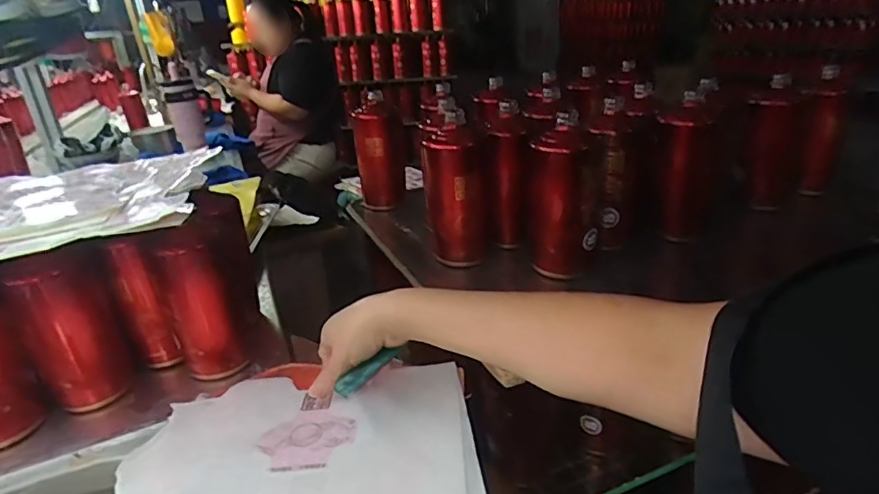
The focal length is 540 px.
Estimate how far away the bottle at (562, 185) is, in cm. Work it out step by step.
Opposite edges: (558, 111), (570, 278)
Physical size: about 21.4 cm
Apparent size = sqrt((570 - 558)^2 + (278 - 111)^2) = 167 px
Distance from the camera = focal length * physical size / apparent size = 540 * 21.4 / 167 = 69.2 cm
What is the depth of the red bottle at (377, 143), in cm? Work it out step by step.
Opposite edges: (370, 90), (389, 210)
Physical size: about 21.7 cm
Apparent size = sqrt((389 - 370)^2 + (210 - 90)^2) = 121 px
Distance from the camera = focal length * physical size / apparent size = 540 * 21.7 / 121 = 96.8 cm
